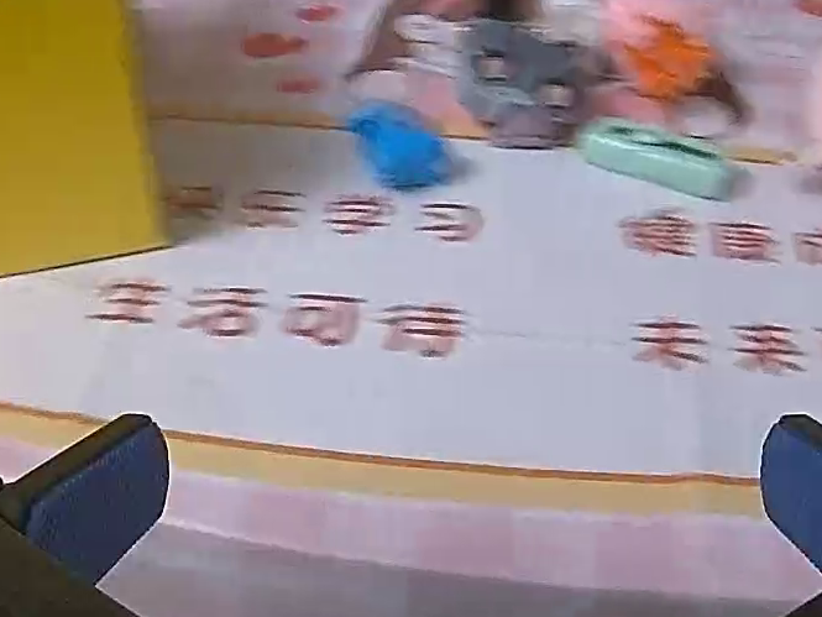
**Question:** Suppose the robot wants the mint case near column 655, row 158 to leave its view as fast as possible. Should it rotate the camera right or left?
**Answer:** left

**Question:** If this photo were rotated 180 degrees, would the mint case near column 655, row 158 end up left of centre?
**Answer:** yes

